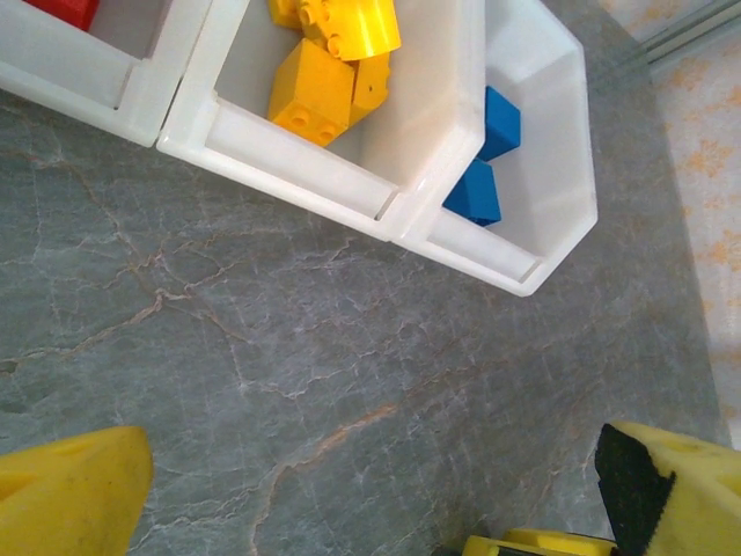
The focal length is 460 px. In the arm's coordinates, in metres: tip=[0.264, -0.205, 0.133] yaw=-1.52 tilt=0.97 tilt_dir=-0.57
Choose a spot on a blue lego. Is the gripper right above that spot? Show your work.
Blue lego: at (503, 115)
Where the gripper would land: (182, 430)
Offset right in the image ≈ 0.188 m
Offset up in the image ≈ 0.210 m
Image right, in the arm's axes = (cos(yaw), sin(yaw)) = (cos(-1.52), sin(-1.52)) = (0.051, -0.999)
Image up, in the arm's axes = (-sin(yaw), cos(yaw)) = (0.999, 0.051)
Move = offset right * image right + offset up * image up = 0.188 * (0.051, -0.999) + 0.210 * (0.999, 0.051) = (0.219, -0.177) m
New position = tip + move = (0.264, -0.205) + (0.219, -0.177) = (0.483, -0.382) m
Length of the move = sqrt(0.219^2 + (-0.177)^2) = 0.282 m
Lined up (within 0.02 m)? 0.282 >= 0.02, so no
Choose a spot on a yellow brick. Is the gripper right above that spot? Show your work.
Yellow brick: at (313, 86)
Where the gripper would land: (182, 430)
Offset right in the image ≈ 0.034 m
Offset up in the image ≈ 0.159 m
Image right, in the arm's axes = (cos(yaw), sin(yaw)) = (cos(-1.52), sin(-1.52)) = (0.051, -0.999)
Image up, in the arm's axes = (-sin(yaw), cos(yaw)) = (0.999, 0.051)
Move = offset right * image right + offset up * image up = 0.034 * (0.051, -0.999) + 0.159 * (0.999, 0.051) = (0.161, -0.026) m
New position = tip + move = (0.264, -0.205) + (0.161, -0.026) = (0.425, -0.231) m
Length of the move = sqrt(0.161^2 + (-0.026)^2) = 0.163 m
Lined up (within 0.02 m)? 0.163 >= 0.02, so no
